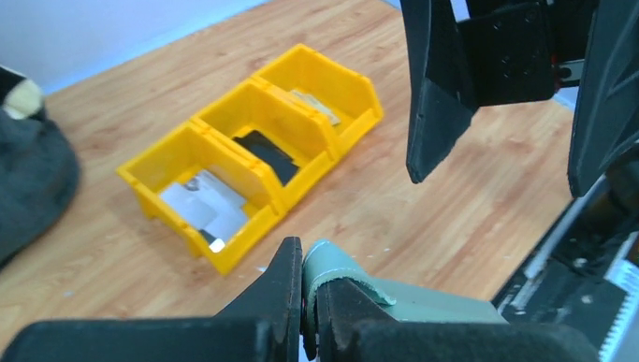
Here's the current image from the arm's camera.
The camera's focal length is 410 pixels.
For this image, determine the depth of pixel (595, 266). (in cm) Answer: It's 54.3cm away.
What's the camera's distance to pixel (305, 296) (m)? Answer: Maybe 0.104m.
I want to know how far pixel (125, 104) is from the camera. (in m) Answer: Roughly 0.662m.
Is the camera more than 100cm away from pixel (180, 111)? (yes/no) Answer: no
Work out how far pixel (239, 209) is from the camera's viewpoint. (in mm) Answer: Roughly 549mm from the viewpoint.
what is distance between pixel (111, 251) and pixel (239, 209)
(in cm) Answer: That's roughly 16.9cm.
